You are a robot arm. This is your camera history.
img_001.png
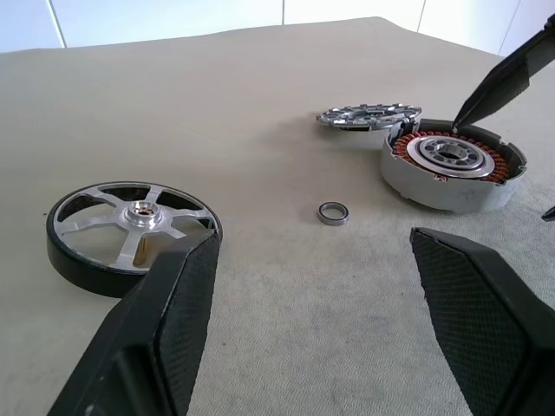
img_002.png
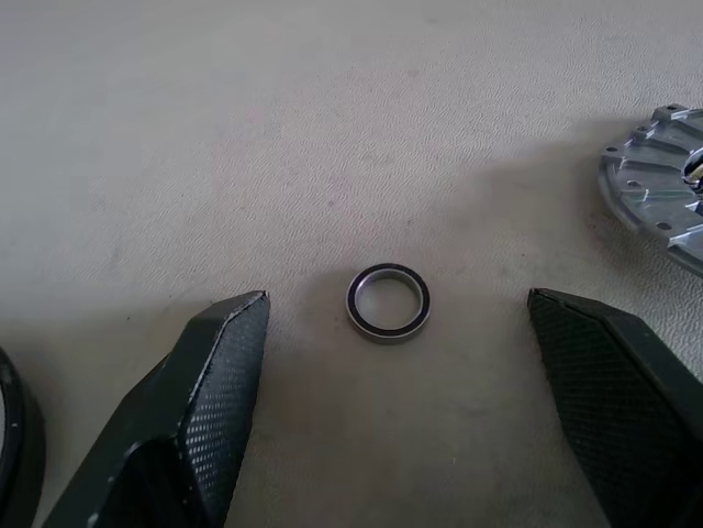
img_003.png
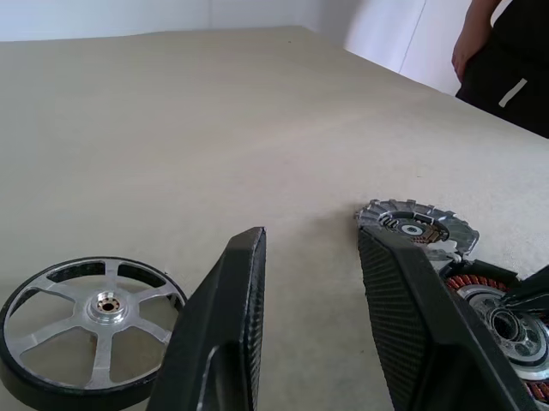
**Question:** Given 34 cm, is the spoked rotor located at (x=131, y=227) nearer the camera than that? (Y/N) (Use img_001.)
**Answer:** Y

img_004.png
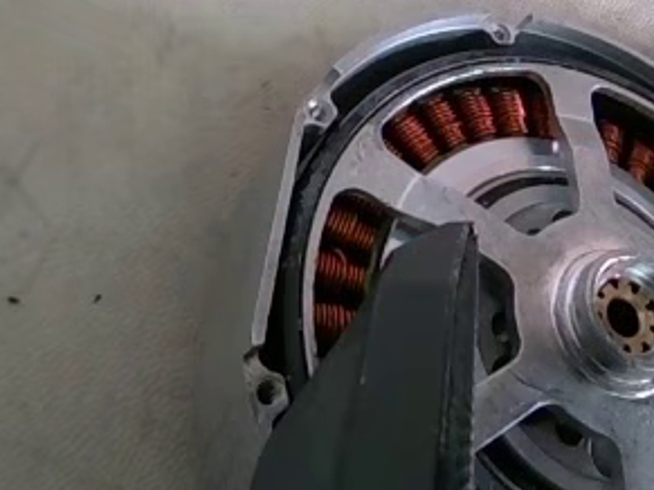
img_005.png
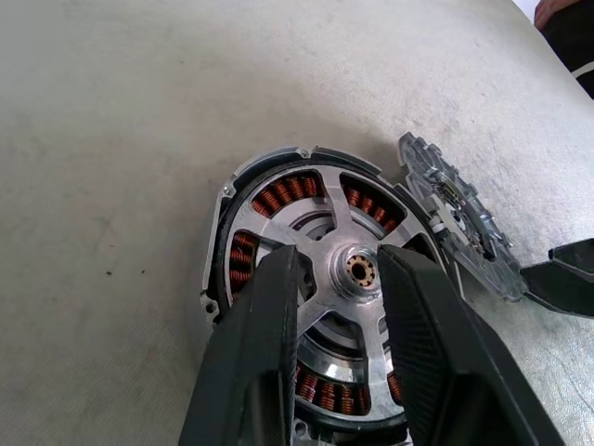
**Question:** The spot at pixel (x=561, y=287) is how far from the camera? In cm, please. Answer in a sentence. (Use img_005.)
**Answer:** It's about 15.5 cm away.

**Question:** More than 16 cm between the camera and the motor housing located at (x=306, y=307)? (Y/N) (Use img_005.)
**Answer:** N

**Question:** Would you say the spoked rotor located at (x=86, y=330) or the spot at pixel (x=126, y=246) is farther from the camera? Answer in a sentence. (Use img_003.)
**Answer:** I'd go with the spot at pixel (x=126, y=246).

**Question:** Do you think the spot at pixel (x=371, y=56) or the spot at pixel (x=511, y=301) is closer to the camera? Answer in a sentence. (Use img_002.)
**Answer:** The spot at pixel (x=511, y=301) is nearer.

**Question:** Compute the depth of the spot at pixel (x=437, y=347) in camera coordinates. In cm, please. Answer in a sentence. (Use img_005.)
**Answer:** The depth is 6.3 cm.

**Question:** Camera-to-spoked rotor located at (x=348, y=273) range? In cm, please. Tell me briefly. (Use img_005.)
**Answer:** Close to 11.6 cm.

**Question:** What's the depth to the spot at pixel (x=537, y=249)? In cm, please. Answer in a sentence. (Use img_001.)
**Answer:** I'd say 20.5 cm.

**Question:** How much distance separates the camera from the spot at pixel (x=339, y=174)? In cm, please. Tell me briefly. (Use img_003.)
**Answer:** Roughly 32.8 cm.

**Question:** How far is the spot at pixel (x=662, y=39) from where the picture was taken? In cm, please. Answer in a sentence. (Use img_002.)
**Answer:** The spot at pixel (x=662, y=39) sits about 15.8 cm away.

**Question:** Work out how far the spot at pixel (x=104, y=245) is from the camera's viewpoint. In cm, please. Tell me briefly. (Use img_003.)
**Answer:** Roughly 21.4 cm from the viewpoint.

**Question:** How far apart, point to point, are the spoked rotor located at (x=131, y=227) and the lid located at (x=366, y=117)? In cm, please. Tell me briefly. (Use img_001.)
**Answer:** About 22.8 cm apart.

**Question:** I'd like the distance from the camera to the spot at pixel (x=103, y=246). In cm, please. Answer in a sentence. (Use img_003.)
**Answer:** It's 21.3 cm away.

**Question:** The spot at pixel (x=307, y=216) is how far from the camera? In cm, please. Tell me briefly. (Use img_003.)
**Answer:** About 27.3 cm from the camera.

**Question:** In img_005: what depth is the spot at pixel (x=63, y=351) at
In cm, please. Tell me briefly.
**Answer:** 8.7 cm from the camera.

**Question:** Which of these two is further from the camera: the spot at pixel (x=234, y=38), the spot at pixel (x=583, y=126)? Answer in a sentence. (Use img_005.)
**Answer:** The spot at pixel (x=583, y=126) is more distant.

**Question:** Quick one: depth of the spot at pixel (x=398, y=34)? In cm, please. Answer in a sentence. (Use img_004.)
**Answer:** Its depth is about 13.8 cm.

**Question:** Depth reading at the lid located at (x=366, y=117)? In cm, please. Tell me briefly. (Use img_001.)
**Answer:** Somewhere near 31.1 cm.

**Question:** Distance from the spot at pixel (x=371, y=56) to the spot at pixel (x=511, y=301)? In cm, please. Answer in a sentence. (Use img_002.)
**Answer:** The distance is about 11.4 cm.

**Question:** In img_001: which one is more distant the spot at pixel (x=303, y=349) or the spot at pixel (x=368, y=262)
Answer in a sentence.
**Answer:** It's the spot at pixel (x=368, y=262).

